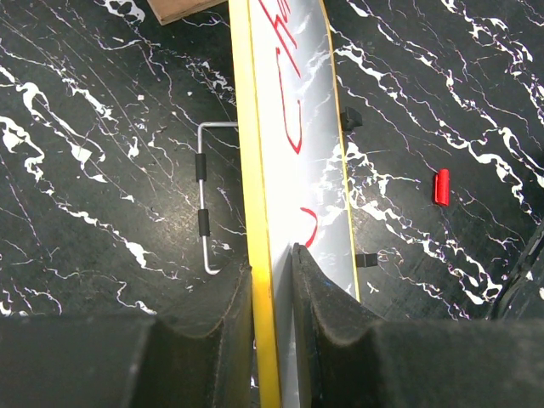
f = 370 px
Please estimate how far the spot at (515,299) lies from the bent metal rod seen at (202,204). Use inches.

15.0 inches

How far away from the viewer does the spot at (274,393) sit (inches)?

4.6 inches

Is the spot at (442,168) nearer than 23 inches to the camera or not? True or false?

true

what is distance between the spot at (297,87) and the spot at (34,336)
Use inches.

6.9 inches

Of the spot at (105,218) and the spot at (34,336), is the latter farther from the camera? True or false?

false

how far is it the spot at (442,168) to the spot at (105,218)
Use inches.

14.6 inches

